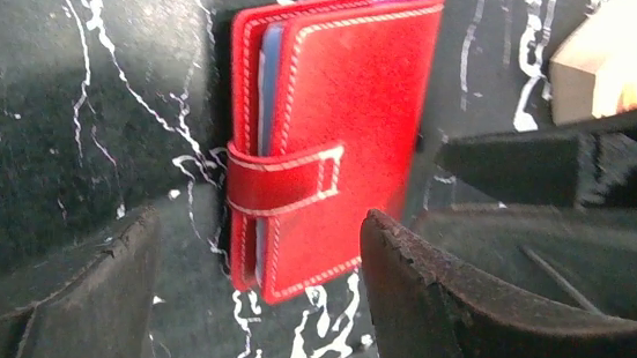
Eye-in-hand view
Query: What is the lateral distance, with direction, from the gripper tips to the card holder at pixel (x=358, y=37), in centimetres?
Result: right 2.9
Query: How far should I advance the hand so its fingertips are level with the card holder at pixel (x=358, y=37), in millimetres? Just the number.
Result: 36
